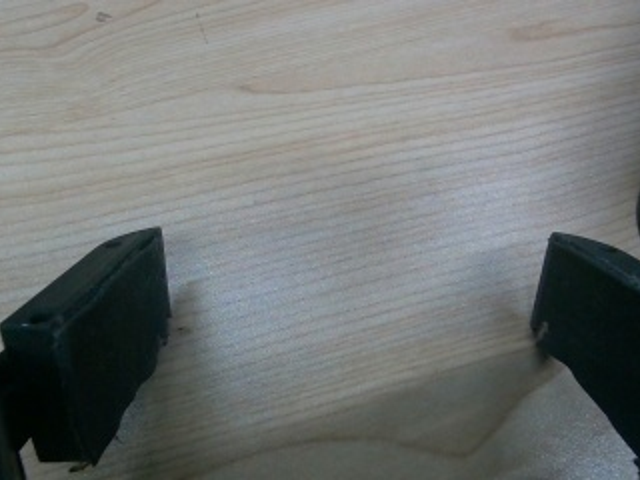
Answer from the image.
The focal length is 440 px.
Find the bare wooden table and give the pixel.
(309,131)

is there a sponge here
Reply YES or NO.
NO.

